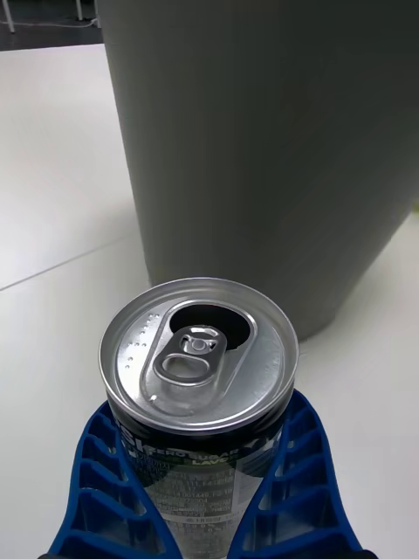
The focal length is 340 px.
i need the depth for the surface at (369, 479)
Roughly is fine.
18 cm

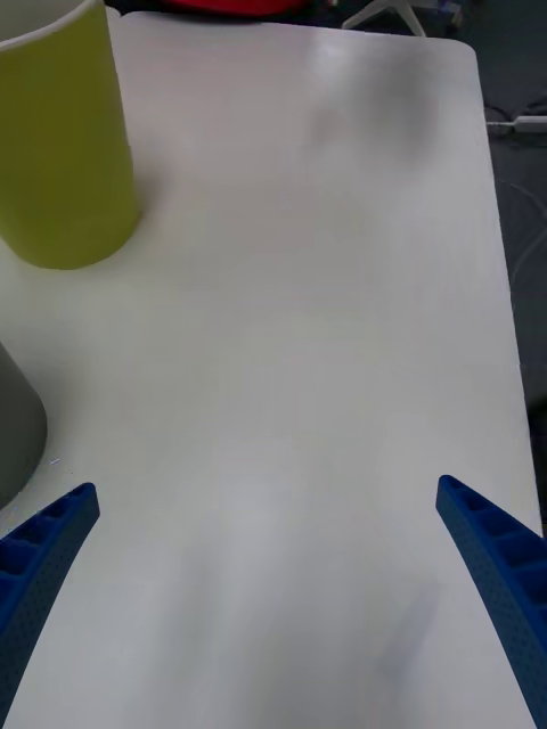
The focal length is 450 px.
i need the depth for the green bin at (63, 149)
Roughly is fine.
37 cm

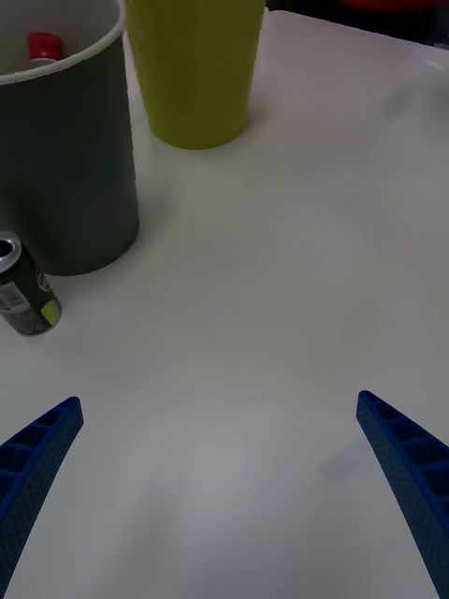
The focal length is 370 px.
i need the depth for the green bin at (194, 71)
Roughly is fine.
46 cm

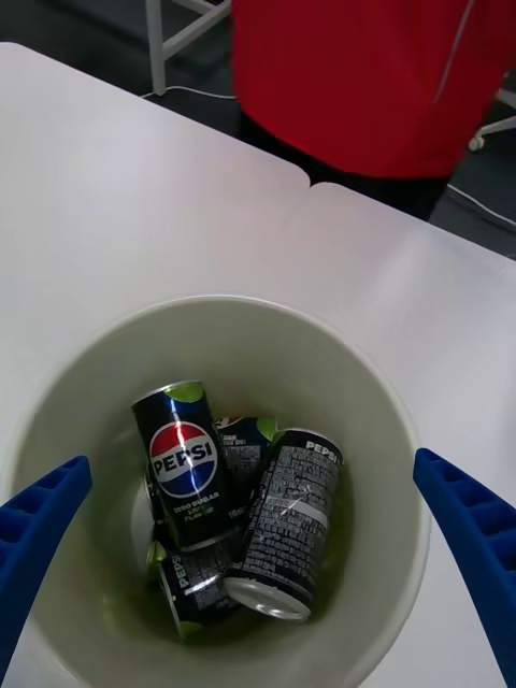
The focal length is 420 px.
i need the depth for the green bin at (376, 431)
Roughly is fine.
25 cm

